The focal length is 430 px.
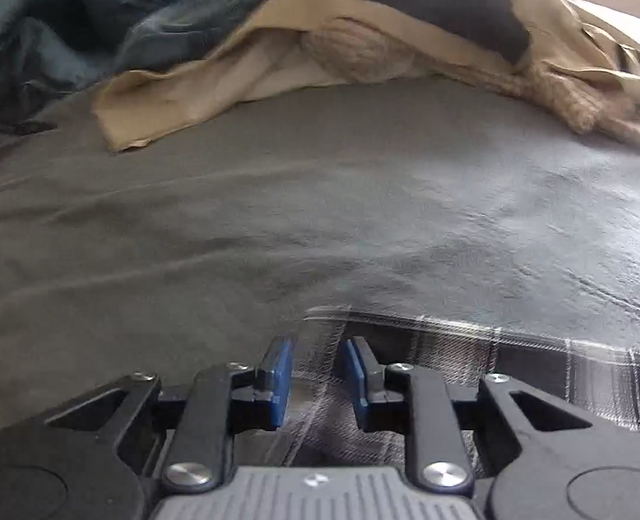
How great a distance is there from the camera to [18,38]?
512 mm

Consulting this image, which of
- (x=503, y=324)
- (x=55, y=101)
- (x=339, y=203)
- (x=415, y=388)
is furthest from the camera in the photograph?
(x=55, y=101)

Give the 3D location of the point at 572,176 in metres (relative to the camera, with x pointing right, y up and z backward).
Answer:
(0.181, 0.059, -0.270)

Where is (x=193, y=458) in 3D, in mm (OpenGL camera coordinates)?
(-21, -33, -64)

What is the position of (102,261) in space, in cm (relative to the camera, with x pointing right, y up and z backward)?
(-13.4, -0.1, -24.5)

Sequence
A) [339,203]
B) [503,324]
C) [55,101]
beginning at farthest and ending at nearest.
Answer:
[55,101]
[339,203]
[503,324]

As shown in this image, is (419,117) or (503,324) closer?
(503,324)

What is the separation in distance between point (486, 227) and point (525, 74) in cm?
21.4

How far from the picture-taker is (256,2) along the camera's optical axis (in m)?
0.393

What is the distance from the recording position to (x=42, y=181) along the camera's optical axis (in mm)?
332

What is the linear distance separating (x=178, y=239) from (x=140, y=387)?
0.577 ft

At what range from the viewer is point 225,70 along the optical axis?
0.419 m

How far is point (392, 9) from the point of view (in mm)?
385

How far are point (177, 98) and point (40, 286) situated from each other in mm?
253

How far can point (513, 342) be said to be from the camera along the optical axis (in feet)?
0.553

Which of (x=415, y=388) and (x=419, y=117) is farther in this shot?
(x=419, y=117)

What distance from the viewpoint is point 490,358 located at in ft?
0.538

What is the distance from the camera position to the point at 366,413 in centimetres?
9.9

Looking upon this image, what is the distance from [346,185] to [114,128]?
258 millimetres

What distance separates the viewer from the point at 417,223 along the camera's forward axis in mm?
247

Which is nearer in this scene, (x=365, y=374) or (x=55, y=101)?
(x=365, y=374)

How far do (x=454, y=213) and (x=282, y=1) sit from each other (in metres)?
0.281

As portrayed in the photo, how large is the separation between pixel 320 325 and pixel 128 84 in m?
0.375
